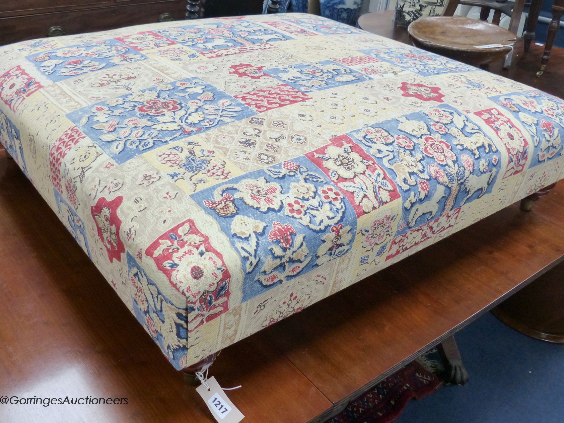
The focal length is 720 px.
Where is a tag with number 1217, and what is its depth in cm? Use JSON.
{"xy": [219, 402], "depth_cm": 111.2}
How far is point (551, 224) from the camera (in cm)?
162.6
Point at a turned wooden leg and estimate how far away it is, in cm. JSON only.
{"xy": [550, 39], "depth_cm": 260.7}
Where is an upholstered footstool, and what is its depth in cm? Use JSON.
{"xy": [261, 157], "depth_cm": 115.8}
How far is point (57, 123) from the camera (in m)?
1.243
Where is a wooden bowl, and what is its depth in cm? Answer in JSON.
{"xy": [461, 38], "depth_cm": 224.7}
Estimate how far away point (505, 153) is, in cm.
131.8
